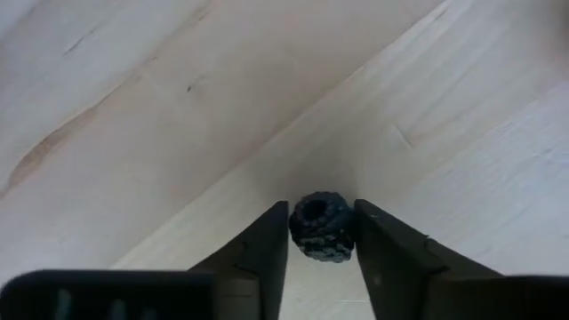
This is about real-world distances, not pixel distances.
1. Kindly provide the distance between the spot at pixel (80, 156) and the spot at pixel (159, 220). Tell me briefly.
They're about 4cm apart.
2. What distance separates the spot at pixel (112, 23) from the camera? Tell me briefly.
Its depth is about 9cm.
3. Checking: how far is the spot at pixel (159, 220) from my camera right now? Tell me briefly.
Roughly 11cm.
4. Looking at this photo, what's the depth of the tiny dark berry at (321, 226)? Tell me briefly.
I'd estimate 9cm.
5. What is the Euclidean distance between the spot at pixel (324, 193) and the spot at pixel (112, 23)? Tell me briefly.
About 9cm.
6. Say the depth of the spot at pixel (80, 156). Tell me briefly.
About 11cm from the camera.
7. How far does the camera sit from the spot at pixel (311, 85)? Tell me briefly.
It's roughly 10cm from the lens.
